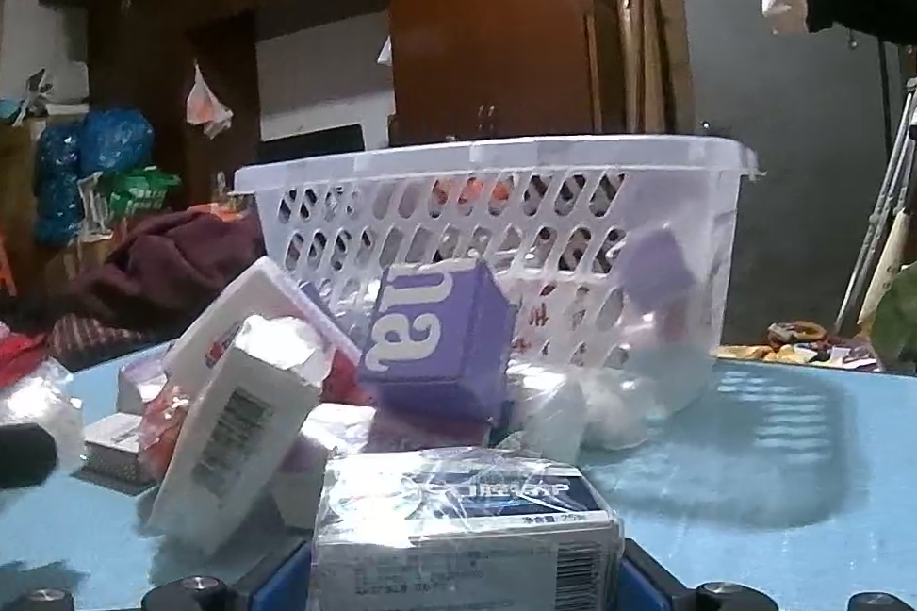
depth of the basket	0.30 m.
d(the basket at (549, 213), the purple box at (439, 328))	0.10 m.
width of the purple box at (439, 328) in scene	0.05 m.
